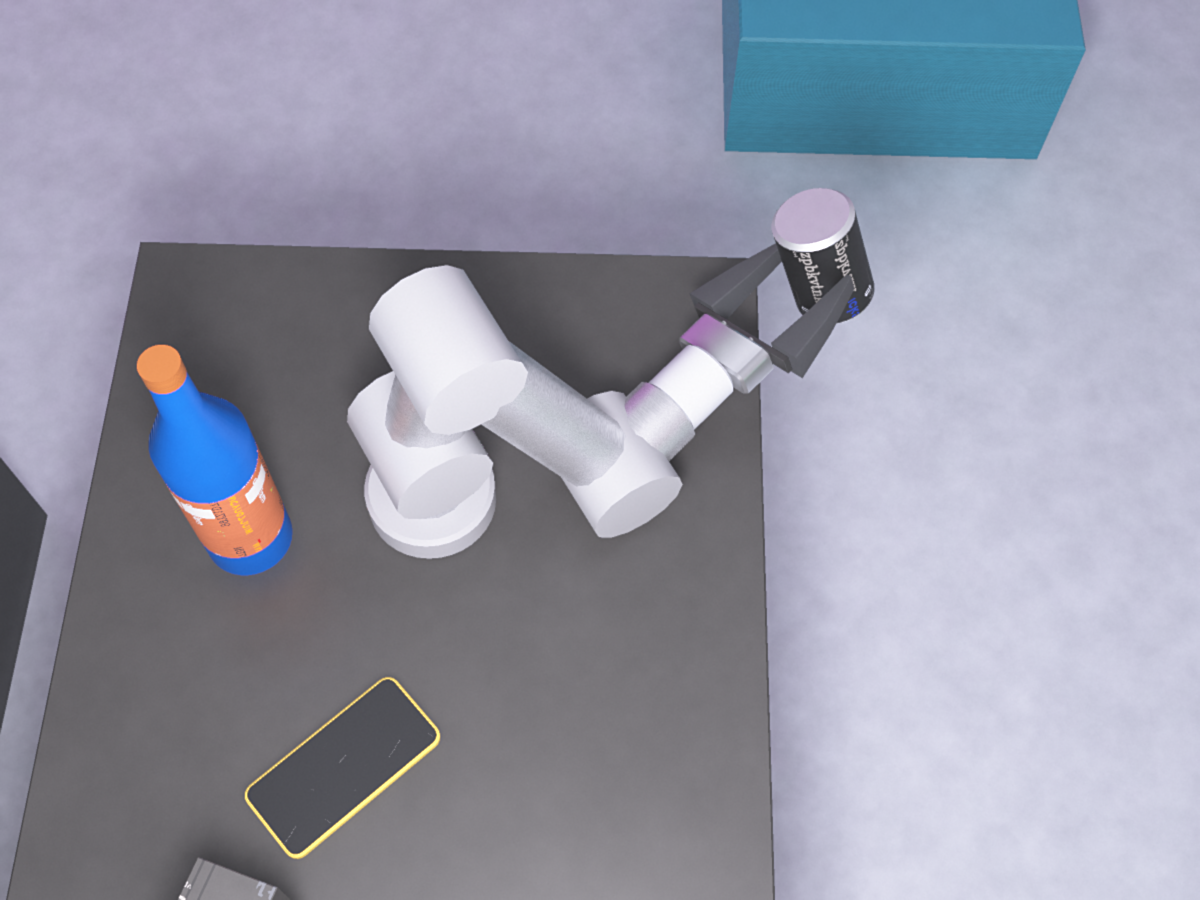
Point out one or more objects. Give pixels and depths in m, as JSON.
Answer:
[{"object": "phone", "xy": [342, 767], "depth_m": 1.166}, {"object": "bottle", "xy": [214, 469], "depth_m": 1.080}]

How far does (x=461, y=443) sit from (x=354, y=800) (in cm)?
30.0

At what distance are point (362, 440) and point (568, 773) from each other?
0.320 metres

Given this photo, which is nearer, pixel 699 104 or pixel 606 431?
pixel 606 431

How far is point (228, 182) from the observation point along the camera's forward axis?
2.301 metres

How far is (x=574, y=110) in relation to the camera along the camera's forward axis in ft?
7.789

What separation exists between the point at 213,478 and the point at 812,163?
148.1 centimetres

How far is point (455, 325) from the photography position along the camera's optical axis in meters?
1.044

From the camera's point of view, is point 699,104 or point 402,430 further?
point 699,104

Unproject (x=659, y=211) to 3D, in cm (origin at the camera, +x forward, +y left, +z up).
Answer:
(228.4, -9.5, 37.9)

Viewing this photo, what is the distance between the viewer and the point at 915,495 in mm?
2064

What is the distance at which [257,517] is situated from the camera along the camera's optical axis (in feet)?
3.843

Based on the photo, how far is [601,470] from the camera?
1.192 m

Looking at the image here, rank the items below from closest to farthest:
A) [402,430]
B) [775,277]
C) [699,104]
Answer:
[402,430]
[775,277]
[699,104]

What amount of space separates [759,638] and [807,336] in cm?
26.2

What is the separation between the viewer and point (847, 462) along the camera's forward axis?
208.7 centimetres

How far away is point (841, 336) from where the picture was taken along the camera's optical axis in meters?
2.183

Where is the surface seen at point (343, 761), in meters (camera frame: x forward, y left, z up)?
(1.168, 0.209, -0.253)
